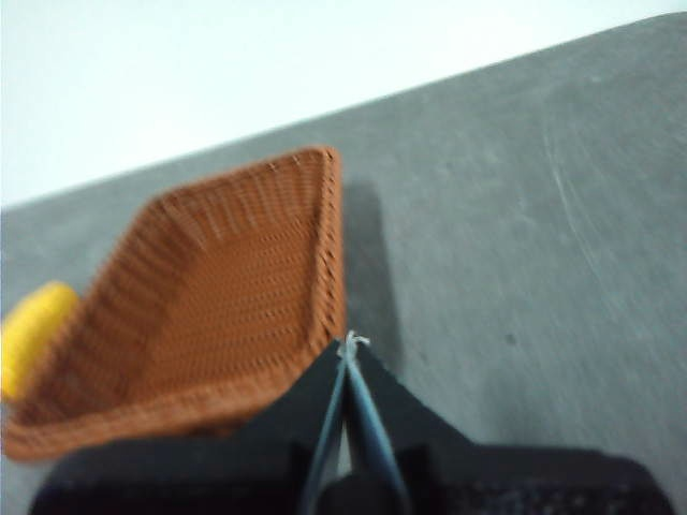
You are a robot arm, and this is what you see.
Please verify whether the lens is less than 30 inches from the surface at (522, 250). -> yes
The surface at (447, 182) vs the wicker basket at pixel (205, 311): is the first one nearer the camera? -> no
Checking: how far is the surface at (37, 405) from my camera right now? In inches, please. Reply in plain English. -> It's roughly 10.6 inches from the lens.
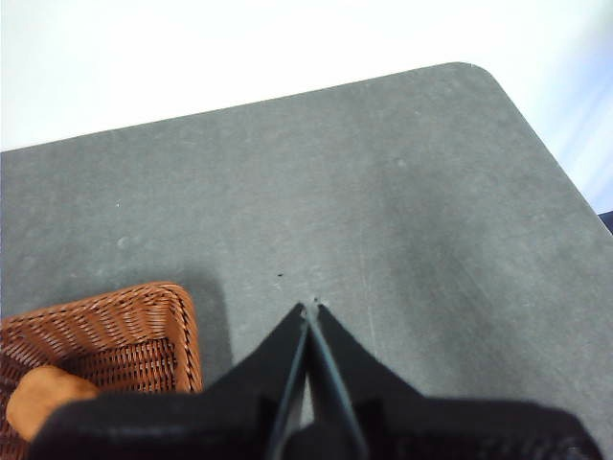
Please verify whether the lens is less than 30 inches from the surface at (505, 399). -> yes
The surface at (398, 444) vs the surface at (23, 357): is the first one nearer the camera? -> yes
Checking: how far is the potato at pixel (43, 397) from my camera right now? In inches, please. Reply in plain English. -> It's roughly 13.5 inches from the lens.
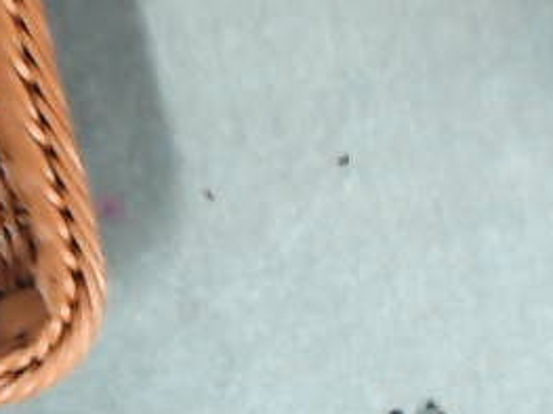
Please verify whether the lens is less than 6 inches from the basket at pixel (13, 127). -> no
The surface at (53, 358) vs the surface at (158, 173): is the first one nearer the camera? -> yes
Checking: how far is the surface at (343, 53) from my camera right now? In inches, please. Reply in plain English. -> It's roughly 14.4 inches from the lens.
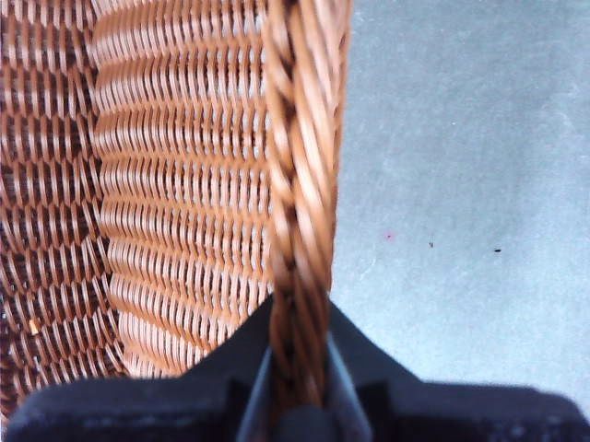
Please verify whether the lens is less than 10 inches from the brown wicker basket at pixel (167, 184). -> yes
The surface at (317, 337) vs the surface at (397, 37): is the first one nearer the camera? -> yes
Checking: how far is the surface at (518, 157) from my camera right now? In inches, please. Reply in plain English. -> It's roughly 14.2 inches from the lens.
